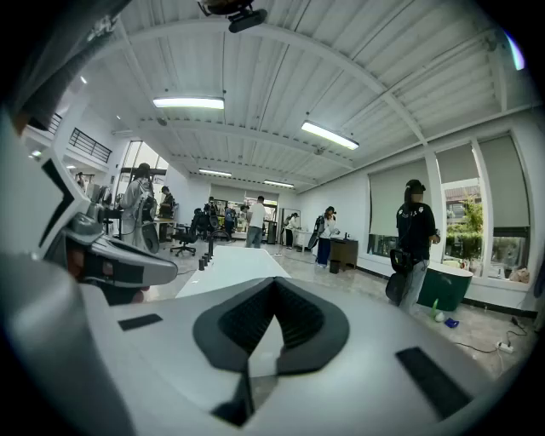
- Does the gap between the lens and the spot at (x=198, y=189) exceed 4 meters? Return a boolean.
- true
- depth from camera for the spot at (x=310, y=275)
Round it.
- It's about 2.5 meters away.
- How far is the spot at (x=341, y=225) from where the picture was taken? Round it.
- The spot at (x=341, y=225) sits about 3.8 meters away.
